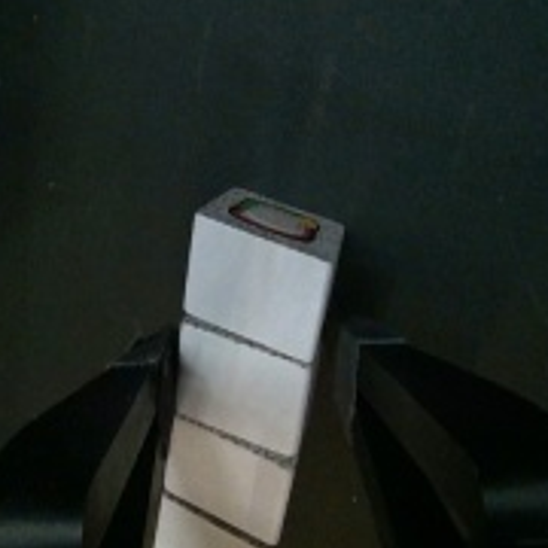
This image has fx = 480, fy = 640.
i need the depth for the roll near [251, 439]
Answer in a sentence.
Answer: In this image, the depth of the roll near [251, 439] is roughly 12.8 centimeters.
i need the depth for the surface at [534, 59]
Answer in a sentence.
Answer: In this image, the depth of the surface at [534, 59] is roughly 12.9 centimeters.
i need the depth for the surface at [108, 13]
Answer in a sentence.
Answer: In this image, the depth of the surface at [108, 13] is roughly 15.3 centimeters.
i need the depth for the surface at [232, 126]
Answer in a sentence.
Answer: In this image, the depth of the surface at [232, 126] is roughly 15.0 centimeters.
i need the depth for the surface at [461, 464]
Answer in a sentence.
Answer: In this image, the depth of the surface at [461, 464] is roughly 7.8 centimeters.
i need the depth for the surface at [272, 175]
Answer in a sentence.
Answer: In this image, the depth of the surface at [272, 175] is roughly 15.0 centimeters.
